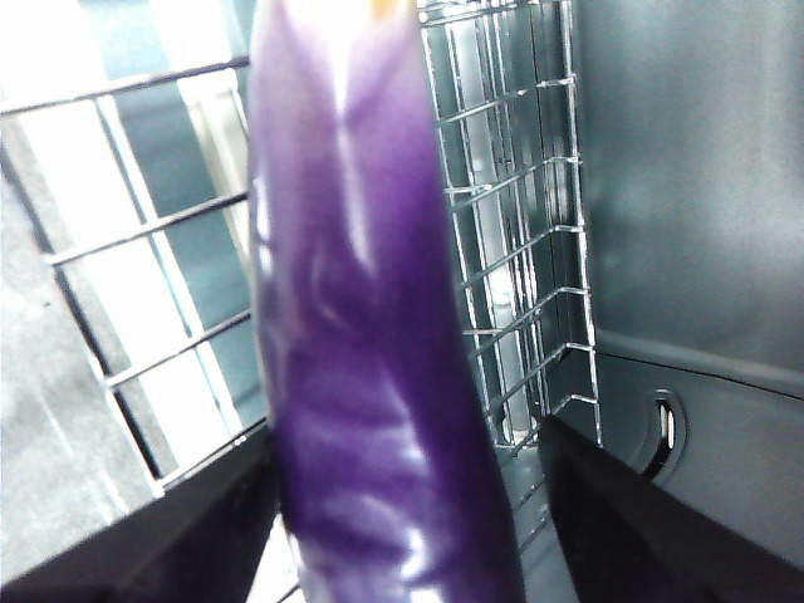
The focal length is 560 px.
<question>Could you estimate how far the eggplant at <395, 503> is from the fingertips of the gripper, in inches?</question>
<answer>1.1 inches</answer>
